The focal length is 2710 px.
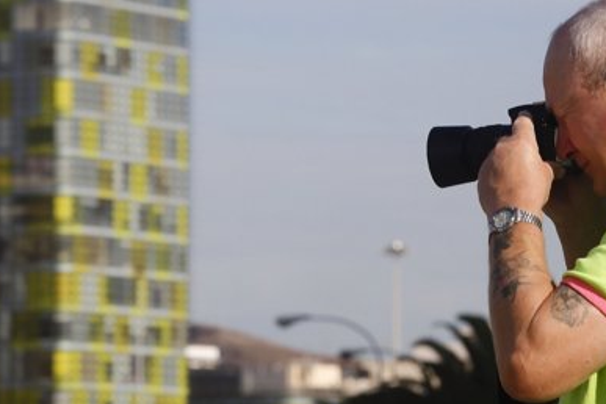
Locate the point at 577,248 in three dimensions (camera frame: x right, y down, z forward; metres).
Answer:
(0.50, 0.09, 5.00)

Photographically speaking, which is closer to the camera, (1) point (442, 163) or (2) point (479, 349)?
(1) point (442, 163)

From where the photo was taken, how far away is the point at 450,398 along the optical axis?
35.1m

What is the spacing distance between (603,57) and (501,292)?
16.9 inches

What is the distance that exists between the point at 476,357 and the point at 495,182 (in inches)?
1221

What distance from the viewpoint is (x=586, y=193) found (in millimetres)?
4905

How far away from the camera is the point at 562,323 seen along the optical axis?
170 inches

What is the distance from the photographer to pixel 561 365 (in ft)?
14.1

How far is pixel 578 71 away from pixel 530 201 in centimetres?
24

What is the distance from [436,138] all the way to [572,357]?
691 mm

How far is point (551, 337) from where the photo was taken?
431 cm

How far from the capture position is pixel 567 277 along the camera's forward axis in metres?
4.38

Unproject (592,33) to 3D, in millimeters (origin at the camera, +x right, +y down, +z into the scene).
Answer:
(485, -282, 4530)

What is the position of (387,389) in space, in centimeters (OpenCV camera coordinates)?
(114, 252, 3654)

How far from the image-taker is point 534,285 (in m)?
4.43

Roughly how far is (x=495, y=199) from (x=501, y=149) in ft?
0.30

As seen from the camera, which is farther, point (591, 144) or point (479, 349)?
point (479, 349)

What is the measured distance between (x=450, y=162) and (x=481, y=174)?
0.53ft

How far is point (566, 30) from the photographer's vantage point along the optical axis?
457 centimetres

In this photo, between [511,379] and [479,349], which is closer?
[511,379]

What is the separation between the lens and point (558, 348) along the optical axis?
4305 mm
